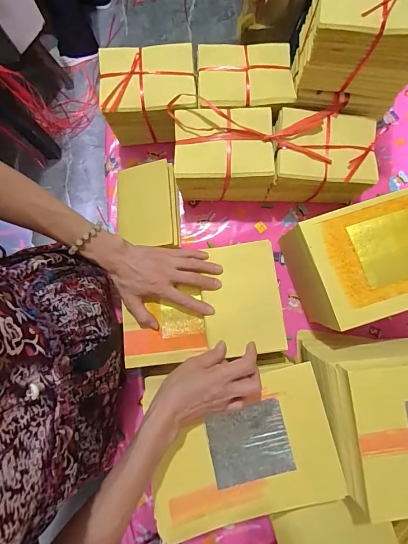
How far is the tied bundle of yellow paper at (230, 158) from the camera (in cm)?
60.3
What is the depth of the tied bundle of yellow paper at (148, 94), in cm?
62.7
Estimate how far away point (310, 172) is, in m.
0.54
